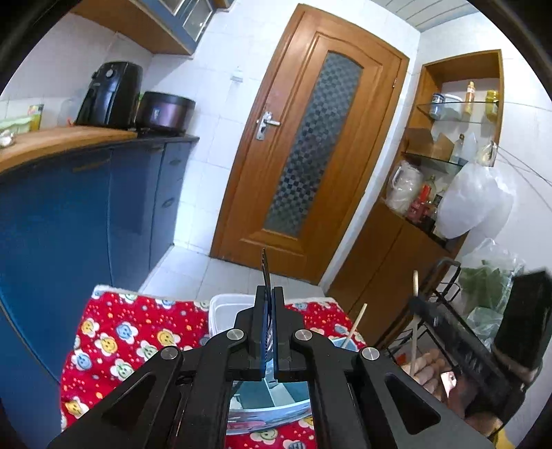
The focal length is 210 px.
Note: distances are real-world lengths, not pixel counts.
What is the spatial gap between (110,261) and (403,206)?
143.3 cm

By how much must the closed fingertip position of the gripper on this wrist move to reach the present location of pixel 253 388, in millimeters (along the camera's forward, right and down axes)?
(71, -21, 141)

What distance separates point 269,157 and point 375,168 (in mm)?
719

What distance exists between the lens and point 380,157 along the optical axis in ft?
4.044

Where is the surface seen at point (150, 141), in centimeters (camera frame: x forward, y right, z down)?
(62.5, -43.9, -34.4)

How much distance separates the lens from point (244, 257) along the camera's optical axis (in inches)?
59.32

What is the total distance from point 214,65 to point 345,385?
1461mm

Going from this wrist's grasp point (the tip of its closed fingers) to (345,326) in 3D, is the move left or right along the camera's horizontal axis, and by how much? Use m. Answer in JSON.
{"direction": "right", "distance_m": 0.176}

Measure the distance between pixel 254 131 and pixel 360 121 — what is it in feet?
2.220

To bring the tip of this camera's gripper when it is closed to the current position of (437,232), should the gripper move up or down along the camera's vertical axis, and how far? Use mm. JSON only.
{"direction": "up", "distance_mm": 52}

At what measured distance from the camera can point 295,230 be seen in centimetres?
145.0

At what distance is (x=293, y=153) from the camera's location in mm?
1221

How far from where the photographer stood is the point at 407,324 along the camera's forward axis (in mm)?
715

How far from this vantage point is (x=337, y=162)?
1.249 meters

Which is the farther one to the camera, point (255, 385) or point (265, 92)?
point (265, 92)

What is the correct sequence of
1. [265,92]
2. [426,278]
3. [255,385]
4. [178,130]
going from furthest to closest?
[265,92] > [178,130] > [426,278] > [255,385]

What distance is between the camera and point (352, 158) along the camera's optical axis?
123.8 cm

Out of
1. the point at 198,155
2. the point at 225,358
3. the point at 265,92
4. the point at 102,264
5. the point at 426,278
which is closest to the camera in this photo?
the point at 225,358

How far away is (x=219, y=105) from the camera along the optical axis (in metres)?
1.079

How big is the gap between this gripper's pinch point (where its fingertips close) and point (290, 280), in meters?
1.491

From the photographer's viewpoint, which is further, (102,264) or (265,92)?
(265,92)

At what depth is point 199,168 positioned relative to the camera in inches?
48.93

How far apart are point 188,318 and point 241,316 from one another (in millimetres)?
302

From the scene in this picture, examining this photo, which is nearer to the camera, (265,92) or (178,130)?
(178,130)

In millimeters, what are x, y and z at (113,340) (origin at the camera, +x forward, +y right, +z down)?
(241, -253, 165)

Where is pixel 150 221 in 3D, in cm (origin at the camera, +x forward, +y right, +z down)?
(93.7, -60.0, -7.5)

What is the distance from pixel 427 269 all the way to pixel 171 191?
4.431ft
